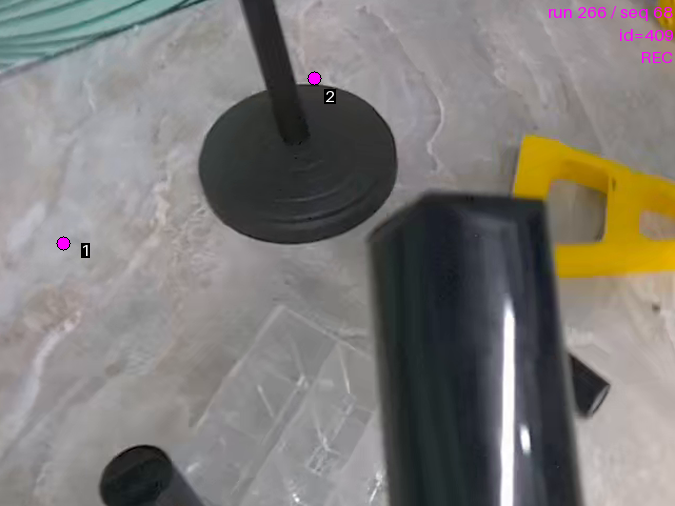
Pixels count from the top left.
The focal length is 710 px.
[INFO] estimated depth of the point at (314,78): 19.4 inches
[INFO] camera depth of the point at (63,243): 16.9 inches
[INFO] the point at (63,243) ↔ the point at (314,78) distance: 7.0 inches
